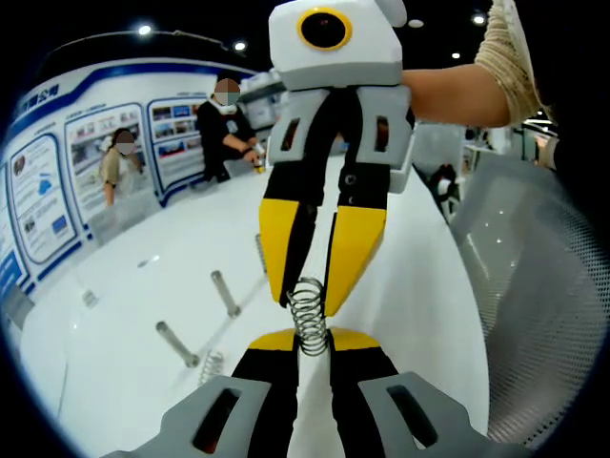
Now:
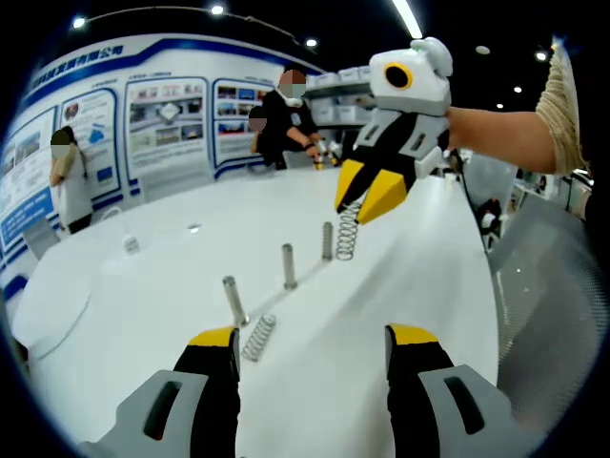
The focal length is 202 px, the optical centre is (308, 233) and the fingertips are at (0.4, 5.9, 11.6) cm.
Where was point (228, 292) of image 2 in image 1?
[165, 337]
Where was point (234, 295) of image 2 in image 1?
[172, 339]
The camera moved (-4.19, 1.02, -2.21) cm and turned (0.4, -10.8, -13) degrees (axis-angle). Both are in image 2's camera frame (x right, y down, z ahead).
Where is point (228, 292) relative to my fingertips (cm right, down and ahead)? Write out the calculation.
Same point in image 1: (165, 337)
Lens distortion: too large to triangulate
Estimated depth ≈ 16.8 cm
Right of the camera ≈ -7.3 cm
Down from the camera ≈ 5.3 cm
From the fingertips = (right, down, depth) - fingertips = (-7.3, 5.3, 16.8) - (0.4, 5.9, 11.6) = (-7.7, -0.6, 5.2) cm
Between the fingers? no
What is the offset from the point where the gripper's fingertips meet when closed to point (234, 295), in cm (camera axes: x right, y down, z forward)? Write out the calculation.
Same point in image 1: (172, 339)
Lens distortion: too large to triangulate
Estimated depth ≈ 17.2 cm
Right of the camera ≈ -6.8 cm
Down from the camera ≈ 5.7 cm
From the fingertips = (right, down, depth) - fingertips = (-6.8, 5.7, 17.2) - (0.4, 5.9, 11.6) = (-7.2, -0.2, 5.6) cm
Between the fingers? no
